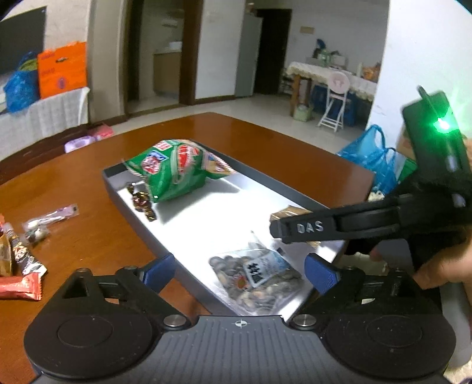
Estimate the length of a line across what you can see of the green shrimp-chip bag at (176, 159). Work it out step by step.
True span ≈ 8.1 cm
Opposite edges: (168, 139), (190, 191)
Span in pixels = sqrt((190 - 168)^2 + (191 - 139)^2) = 56 px
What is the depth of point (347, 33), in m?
2.848
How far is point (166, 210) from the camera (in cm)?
28.7
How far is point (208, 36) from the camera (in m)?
2.341
